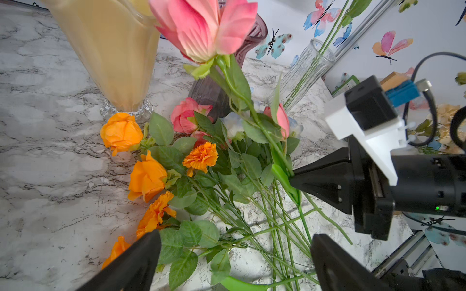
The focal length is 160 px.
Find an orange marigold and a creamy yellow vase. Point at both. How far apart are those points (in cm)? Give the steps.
Orange marigold: pixel (203, 157), depth ≈ 27.5 cm
Creamy yellow vase: pixel (109, 29), depth ≈ 16.3 cm
Offset across the image ≈ 14.4 cm
Depth offset = 27.5 - 16.3 = 11.2 cm
Total distance = √(offset across the image² + depth offset²) = √(14.4² + 11.2²) = 18.2 cm
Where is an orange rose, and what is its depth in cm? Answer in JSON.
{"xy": [122, 132], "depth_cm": 26.1}
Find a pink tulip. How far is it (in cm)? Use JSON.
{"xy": [207, 31], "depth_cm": 11.8}
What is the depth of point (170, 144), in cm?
31.0
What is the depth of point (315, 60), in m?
0.395
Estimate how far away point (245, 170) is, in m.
0.315
